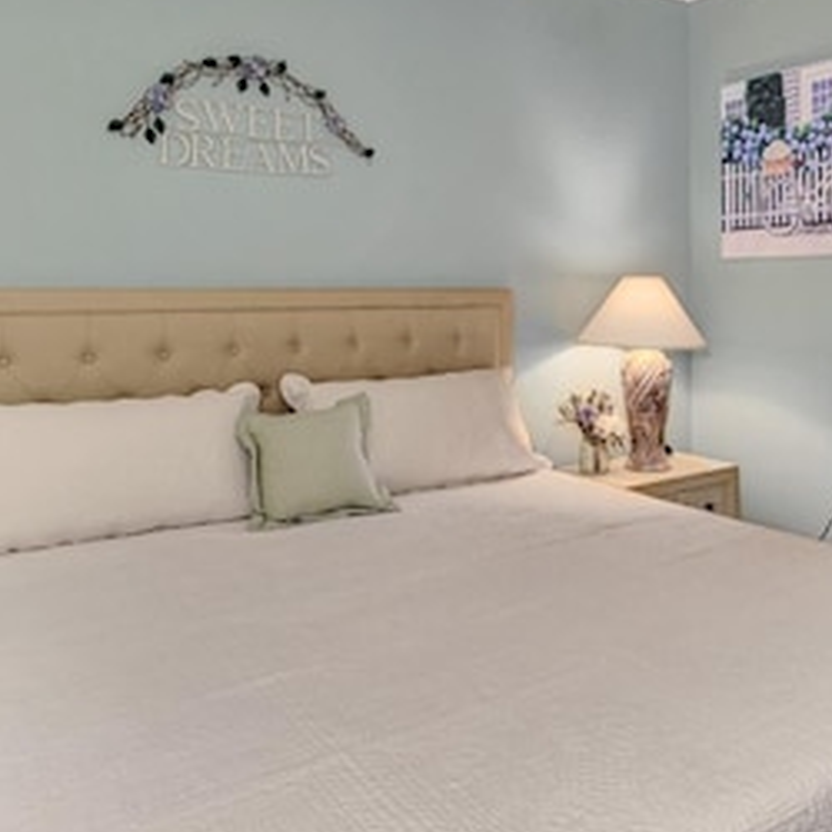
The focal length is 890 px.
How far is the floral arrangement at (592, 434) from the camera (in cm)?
339.3
